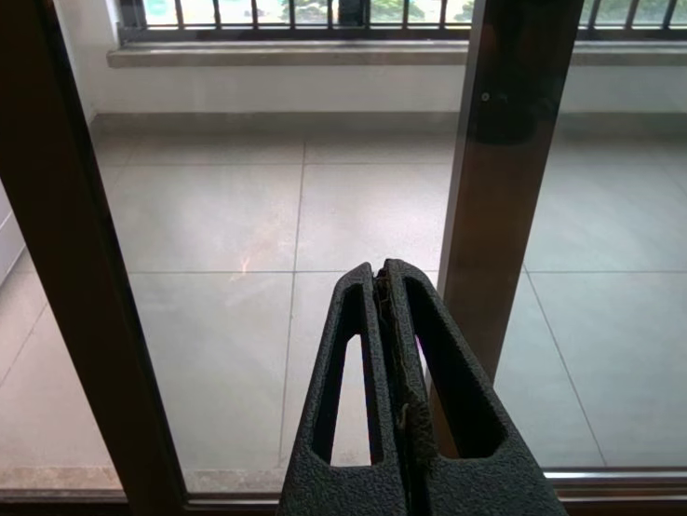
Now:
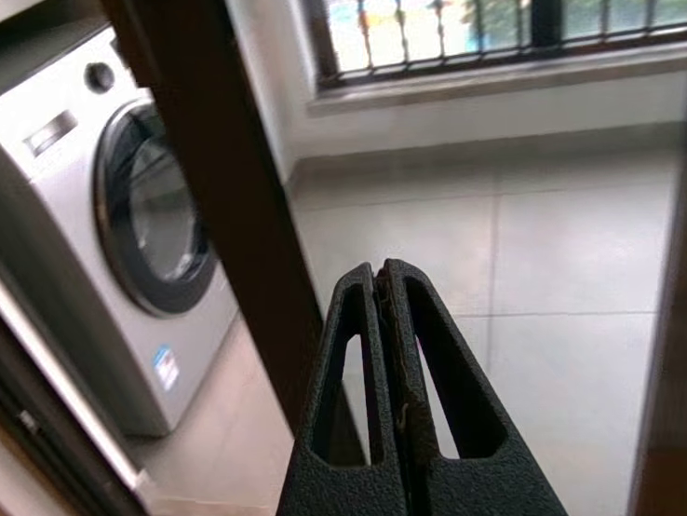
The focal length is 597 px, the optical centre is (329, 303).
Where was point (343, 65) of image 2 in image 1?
[149, 17]
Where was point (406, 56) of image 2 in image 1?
[217, 16]
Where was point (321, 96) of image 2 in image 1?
[125, 47]
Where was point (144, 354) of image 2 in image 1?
out of view
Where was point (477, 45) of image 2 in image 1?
[288, 15]
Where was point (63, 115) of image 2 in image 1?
out of view
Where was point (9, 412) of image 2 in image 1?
out of view
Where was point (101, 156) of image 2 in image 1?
out of view
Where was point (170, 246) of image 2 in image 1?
out of view
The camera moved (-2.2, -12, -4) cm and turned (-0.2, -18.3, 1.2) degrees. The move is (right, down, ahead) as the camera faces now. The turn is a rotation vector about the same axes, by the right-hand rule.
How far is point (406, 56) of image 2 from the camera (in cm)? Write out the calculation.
Same point in image 1: (217, 16)
Lens distortion: small
Corrected for the turn = (217, 16) rotated by (0.2, 18.3, -1.2) degrees = (403, 17)
Parallax in y = 17 − 56 = -39 px
Pixels from centre = 17 − 303 = -286 px
Depth = (focal length × move down − pixels from centre × move ahead) ÷ parallax = (597 × (-12) − (-286) × (-4)) ÷ (-39) = (-7164 − 1144) ÷ (-39) = -8308 ÷ (-39) = 213.0 cm
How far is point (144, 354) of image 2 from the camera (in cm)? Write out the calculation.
Same point in image 1: out of view, so can't triangulate
Estimated depth ≈ 127.4 cm
